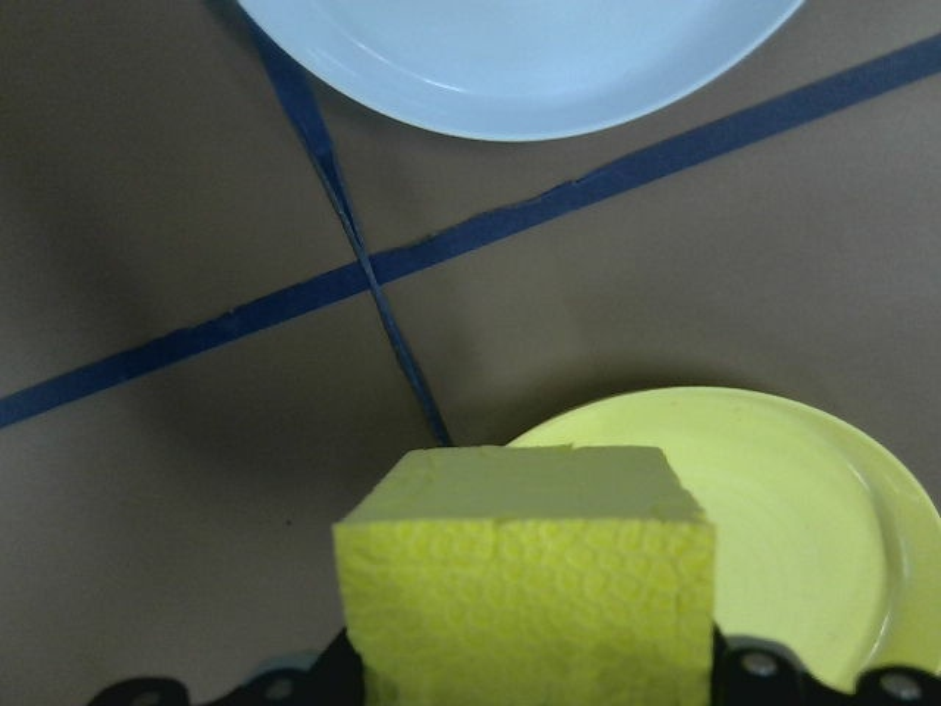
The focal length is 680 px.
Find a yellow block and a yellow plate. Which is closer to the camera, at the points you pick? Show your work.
Yellow block: pixel (522, 590), depth ≈ 11.9 cm
Yellow plate: pixel (802, 502), depth ≈ 24.4 cm
Compare the depths: 11.9 < 24.4
Closer to the camera: yellow block
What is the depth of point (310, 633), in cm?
27.5
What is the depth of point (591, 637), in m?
0.119
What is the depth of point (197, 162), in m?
0.218
